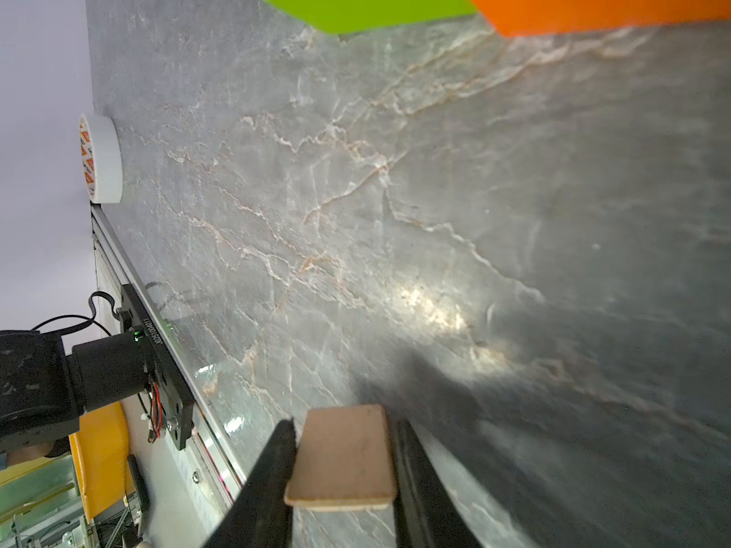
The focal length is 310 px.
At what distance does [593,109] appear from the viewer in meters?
0.068

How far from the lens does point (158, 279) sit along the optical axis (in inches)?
10.58

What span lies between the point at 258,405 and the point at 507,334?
5.89 inches

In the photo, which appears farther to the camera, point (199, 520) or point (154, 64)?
point (199, 520)

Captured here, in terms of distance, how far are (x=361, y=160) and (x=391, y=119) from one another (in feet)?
0.052

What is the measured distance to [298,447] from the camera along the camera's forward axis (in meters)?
0.086

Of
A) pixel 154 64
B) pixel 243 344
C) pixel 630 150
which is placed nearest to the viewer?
pixel 630 150

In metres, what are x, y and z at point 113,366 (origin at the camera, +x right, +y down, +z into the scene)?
(-0.246, 0.084, 0.278)

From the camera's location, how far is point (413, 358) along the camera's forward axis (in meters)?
0.105

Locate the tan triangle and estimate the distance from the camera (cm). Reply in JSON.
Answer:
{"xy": [342, 458], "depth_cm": 8.3}

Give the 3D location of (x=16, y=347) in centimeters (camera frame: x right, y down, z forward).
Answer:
(-30.2, 5.9, 23.9)

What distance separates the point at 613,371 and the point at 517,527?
2.02 inches

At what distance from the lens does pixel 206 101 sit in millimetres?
167

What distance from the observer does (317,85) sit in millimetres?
113

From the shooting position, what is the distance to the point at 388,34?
0.302 feet

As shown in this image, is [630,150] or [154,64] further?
[154,64]

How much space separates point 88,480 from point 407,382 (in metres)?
0.638

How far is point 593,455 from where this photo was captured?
0.257 ft
